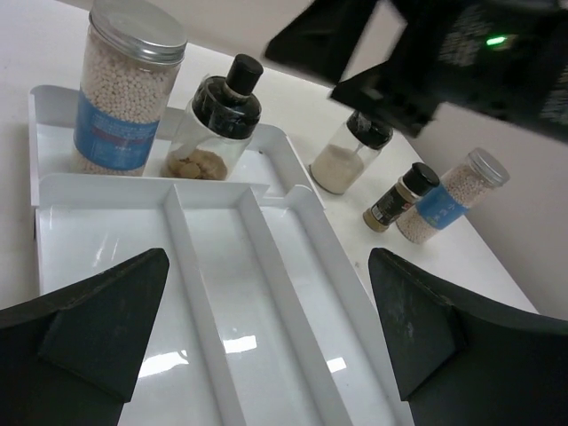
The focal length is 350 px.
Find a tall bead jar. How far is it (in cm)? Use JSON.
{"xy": [135, 49], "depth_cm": 20.7}
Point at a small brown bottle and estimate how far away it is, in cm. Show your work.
Position in the image: (421, 179)
Edges: (371, 228), (431, 169)
Size in the image = √((431 - 371)² + (228 - 169)²) = 84 px
Real size ≈ 10.8 cm
Distance from the camera = focal length × real size / size in the image = 350 × 10.8 / 84 = 45.0 cm
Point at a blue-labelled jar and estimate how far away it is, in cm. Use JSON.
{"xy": [466, 185], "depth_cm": 44.2}
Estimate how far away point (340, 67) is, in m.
0.196
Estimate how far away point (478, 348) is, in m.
0.066
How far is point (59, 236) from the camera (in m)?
0.259
